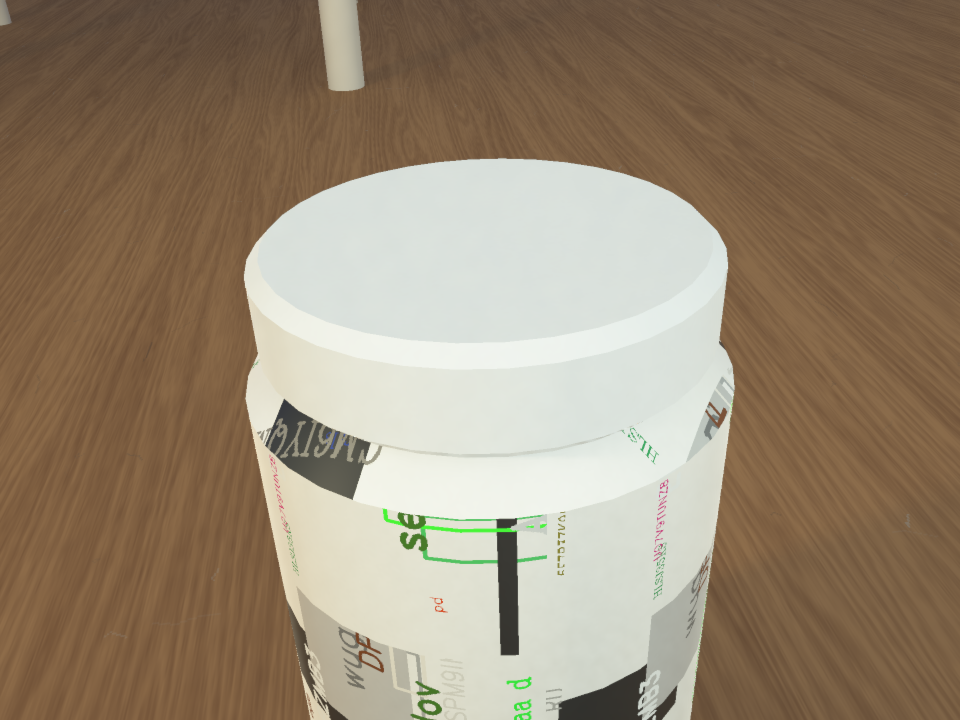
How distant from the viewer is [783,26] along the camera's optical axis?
83.4 cm

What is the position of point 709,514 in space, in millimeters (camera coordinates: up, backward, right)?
(-21, -121, 31)

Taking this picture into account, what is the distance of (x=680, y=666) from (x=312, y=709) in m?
0.059

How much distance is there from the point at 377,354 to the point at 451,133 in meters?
0.511

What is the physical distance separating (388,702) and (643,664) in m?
0.035

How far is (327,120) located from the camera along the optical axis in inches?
24.41

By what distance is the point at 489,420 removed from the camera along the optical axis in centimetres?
9.7

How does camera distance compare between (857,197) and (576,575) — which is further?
(857,197)

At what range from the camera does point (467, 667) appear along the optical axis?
0.113 m

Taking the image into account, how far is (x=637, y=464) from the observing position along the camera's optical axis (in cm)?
10.5

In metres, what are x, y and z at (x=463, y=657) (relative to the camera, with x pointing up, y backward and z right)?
(-0.037, -0.112, -0.002)

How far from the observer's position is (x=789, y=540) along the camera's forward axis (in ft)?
0.819

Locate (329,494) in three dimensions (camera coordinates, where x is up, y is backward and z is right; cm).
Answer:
(-1.6, -10.6, -1.8)

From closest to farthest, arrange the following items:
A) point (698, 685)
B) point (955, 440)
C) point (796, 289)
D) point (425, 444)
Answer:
point (425, 444)
point (698, 685)
point (955, 440)
point (796, 289)

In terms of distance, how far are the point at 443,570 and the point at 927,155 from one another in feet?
1.670

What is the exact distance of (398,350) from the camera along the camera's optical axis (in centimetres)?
9.5

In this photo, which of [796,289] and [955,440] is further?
[796,289]

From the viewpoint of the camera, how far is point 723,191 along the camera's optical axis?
47.9 centimetres

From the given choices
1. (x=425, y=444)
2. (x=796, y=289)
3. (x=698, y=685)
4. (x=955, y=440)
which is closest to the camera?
(x=425, y=444)

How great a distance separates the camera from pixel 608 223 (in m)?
0.120

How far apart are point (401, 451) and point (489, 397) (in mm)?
15

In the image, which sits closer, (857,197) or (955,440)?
(955,440)

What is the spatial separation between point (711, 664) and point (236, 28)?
2.849 feet
